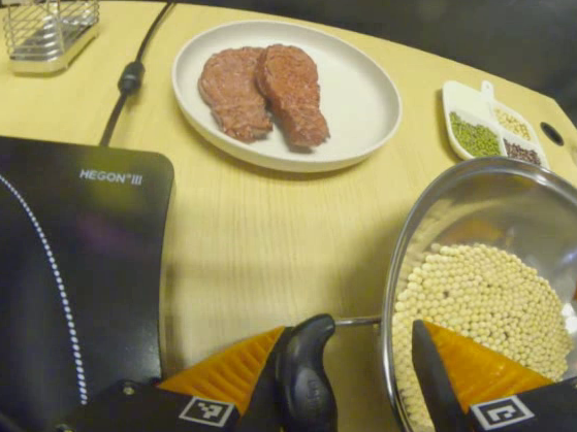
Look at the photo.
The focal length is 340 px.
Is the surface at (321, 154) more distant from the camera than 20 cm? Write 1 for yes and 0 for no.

1

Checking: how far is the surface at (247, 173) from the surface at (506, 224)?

Approximately 20.3 cm.

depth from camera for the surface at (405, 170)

About 27.7 cm.

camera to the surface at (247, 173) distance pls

Close to 23.5 cm.

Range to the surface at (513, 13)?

36.4 cm from the camera.

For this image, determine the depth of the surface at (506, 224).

It's 21.7 cm away.

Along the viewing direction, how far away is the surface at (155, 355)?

I'd say 12.1 cm.

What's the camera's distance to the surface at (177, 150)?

Around 23.1 cm.

